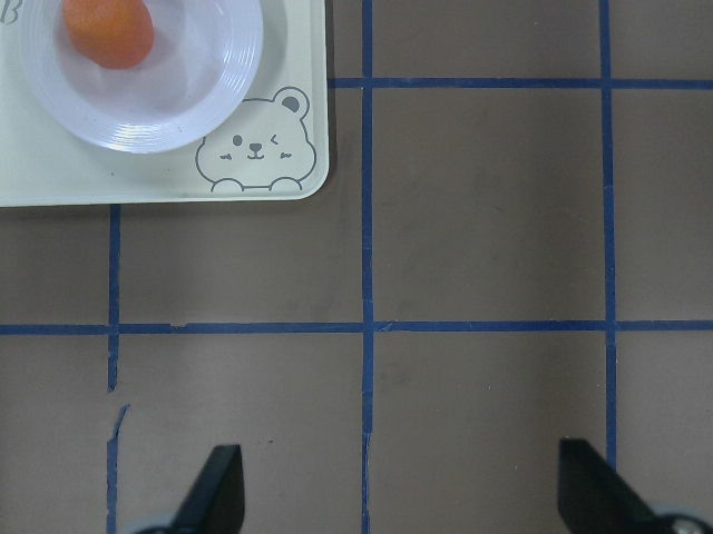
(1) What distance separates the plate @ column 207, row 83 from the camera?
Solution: 50.2 cm.
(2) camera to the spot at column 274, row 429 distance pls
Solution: 50.2 cm.
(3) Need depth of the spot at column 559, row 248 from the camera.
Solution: 51.1 cm.
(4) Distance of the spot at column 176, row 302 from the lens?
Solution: 50.0 cm.
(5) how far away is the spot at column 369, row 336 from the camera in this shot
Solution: 50.7 cm.
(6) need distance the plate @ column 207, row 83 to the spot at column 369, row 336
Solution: 29.1 cm.
